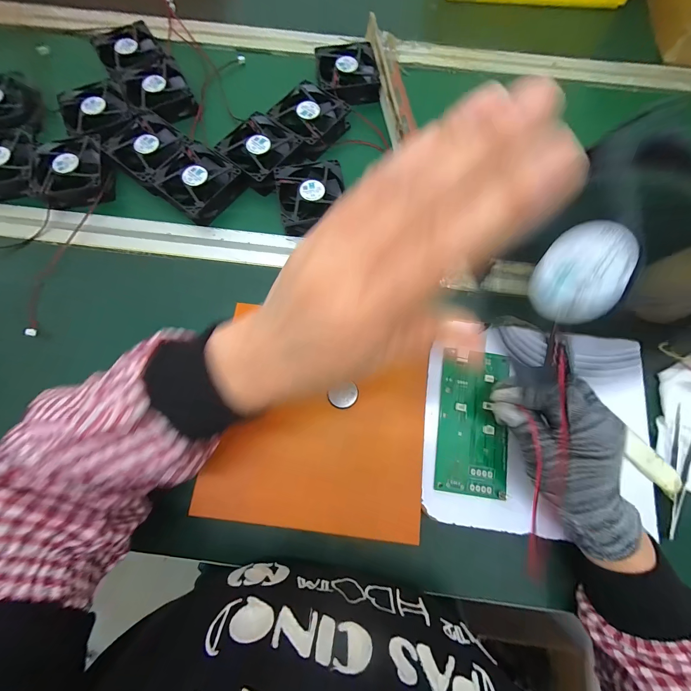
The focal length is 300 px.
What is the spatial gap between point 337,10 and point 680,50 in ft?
2.54

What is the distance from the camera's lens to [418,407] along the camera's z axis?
0.28 m

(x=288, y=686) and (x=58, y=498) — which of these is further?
(x=58, y=498)

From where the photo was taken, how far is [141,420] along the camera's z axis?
0.17 metres

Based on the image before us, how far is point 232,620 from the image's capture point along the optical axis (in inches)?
7.54

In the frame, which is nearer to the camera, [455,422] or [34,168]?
[455,422]

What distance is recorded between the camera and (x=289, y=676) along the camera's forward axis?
0.17 m

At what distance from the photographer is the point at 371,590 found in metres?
0.23

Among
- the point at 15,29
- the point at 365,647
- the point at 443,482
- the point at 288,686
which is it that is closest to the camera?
the point at 288,686

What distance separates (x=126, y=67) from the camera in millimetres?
403

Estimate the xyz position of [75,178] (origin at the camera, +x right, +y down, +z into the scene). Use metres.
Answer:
(-0.333, -0.205, 0.372)

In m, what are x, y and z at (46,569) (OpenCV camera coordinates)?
(-0.168, 0.126, 0.169)

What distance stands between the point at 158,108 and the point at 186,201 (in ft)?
0.51

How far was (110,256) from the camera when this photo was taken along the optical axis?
46.8cm

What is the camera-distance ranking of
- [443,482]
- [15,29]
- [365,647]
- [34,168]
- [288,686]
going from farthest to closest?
[15,29] → [34,168] → [443,482] → [365,647] → [288,686]

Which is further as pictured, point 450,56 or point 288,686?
point 450,56

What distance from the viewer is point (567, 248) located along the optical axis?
0.11 m

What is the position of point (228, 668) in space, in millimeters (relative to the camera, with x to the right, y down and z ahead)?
(-65, 179, 167)

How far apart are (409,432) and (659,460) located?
22.7 centimetres

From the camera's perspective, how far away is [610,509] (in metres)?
0.22

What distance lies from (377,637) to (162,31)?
0.74m

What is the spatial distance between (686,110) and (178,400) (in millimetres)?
747

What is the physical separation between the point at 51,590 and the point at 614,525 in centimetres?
36.4
